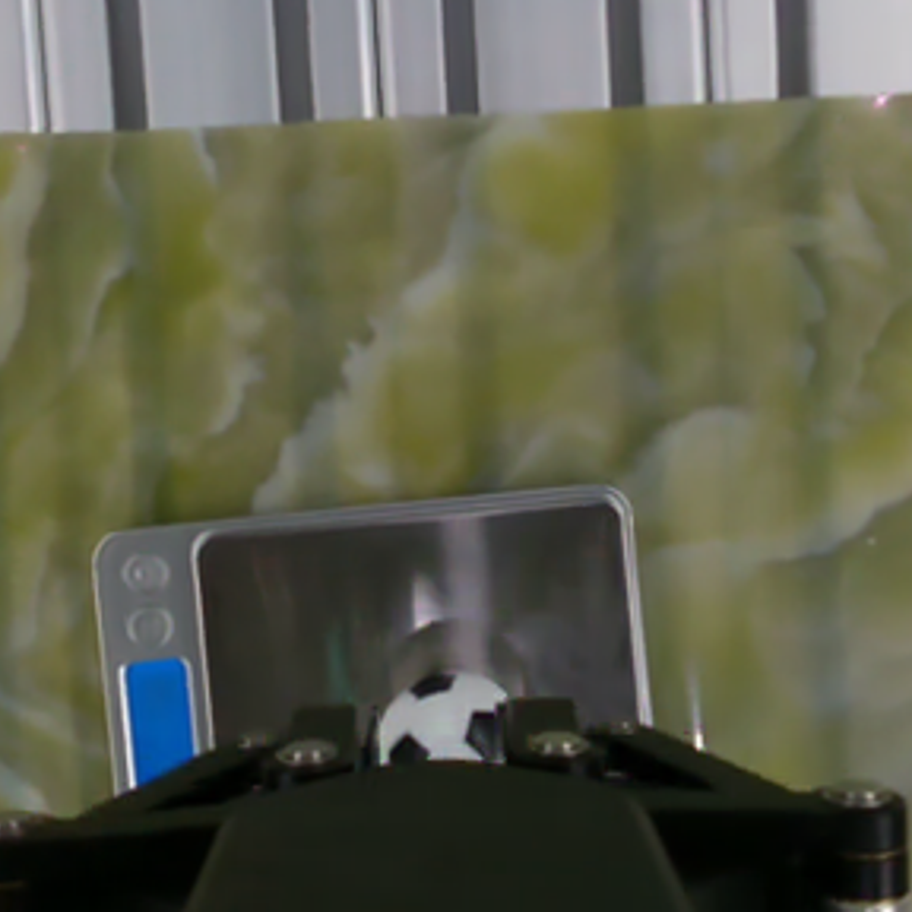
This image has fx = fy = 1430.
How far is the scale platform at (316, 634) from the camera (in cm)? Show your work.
Physical size ≈ 12.7 cm
Edges: (103, 662), (637, 592)
Apparent size = √((637 − 103)² + (662 − 592)²) = 539 px
Depth = focal length × physical size / apparent size = 1430 × 12.7 / 539 = 33.7 cm
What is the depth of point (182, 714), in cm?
33.7
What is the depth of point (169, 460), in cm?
34.6
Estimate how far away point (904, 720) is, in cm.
35.0
